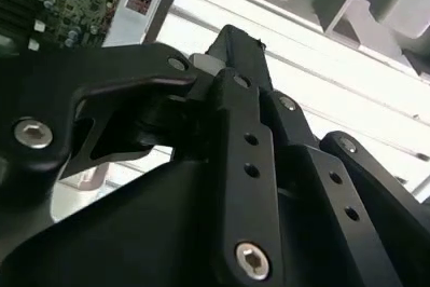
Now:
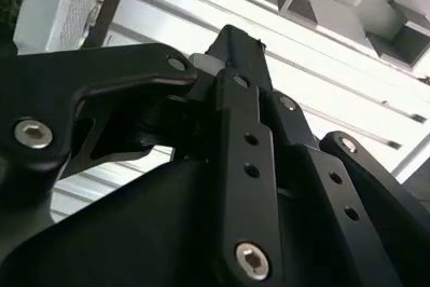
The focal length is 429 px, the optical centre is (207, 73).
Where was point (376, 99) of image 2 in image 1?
[408, 113]
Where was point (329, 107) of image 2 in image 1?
[359, 120]
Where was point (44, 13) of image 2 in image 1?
hidden
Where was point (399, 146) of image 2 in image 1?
[428, 158]
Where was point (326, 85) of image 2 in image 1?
[360, 100]
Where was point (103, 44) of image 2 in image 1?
hidden
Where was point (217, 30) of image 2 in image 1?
hidden
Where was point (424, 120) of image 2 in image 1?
out of view
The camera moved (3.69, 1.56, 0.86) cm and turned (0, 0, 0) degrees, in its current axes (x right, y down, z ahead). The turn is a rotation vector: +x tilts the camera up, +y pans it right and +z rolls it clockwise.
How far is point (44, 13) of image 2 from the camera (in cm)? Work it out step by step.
In image 1: hidden, so can't triangulate
Depth ≈ 19.9 cm
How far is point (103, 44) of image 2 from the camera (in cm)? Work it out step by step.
In image 1: hidden, so can't triangulate
Depth ≈ 40.1 cm
